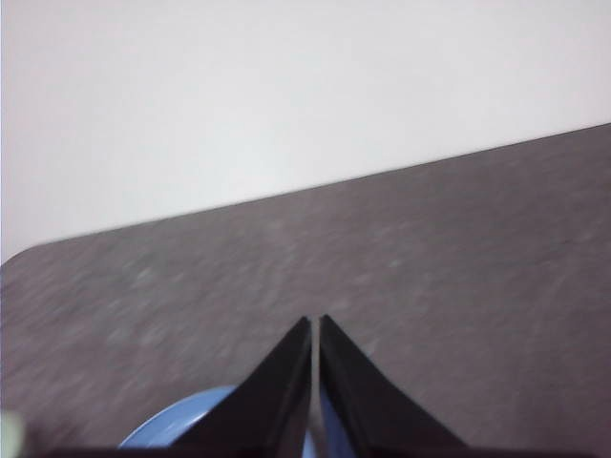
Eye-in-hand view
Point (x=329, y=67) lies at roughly 67.8 cm from the camera.
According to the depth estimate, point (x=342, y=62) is 67.1 cm from the camera.
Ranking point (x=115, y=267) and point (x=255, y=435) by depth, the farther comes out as point (x=115, y=267).
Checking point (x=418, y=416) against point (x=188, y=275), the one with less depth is point (x=418, y=416).
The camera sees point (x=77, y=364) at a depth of 54.2 cm.
